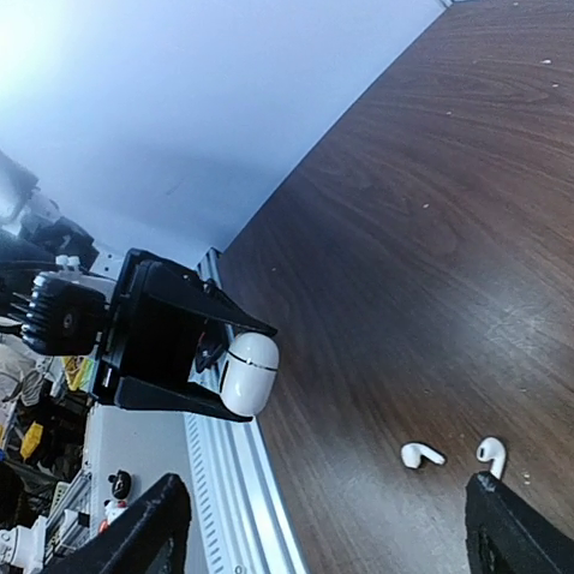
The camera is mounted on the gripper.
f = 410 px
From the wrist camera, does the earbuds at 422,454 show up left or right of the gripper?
Right, that's it.
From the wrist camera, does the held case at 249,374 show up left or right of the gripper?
Left, that's it.
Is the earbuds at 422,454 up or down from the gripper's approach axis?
Move the gripper down.
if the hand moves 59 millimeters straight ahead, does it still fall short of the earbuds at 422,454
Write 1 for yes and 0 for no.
1
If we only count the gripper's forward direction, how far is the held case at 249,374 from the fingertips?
About 99 millimeters, forward only.
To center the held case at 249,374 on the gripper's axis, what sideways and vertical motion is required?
It's 37 millimeters left and 33 millimeters down.
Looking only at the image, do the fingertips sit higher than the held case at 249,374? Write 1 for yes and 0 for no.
0.
